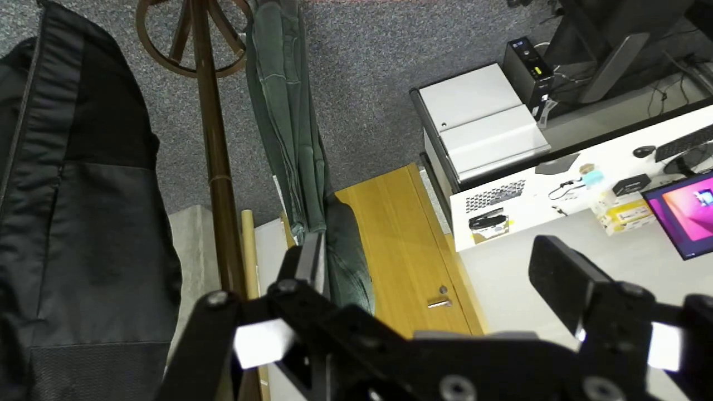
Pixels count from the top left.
Q1. Next: the surface at x=68, y=377 or the surface at x=606, y=27, which is closer to the camera? Tell me briefly.
A1. The surface at x=68, y=377 is nearer the lens.

Q2. Between the surface at x=561, y=137 and the surface at x=96, y=182, which is at greater depth? Tell me briefly.
A2. The surface at x=561, y=137 is further.

Q3. Which is nearest the camera out of the surface at x=408, y=155 and the surface at x=468, y=331? Tell me briefly.
A3. Looks like the surface at x=468, y=331.

Q4. what is distance of the surface at x=423, y=306 to the camera
Tell me briefly.
A4. Around 2.28 metres.

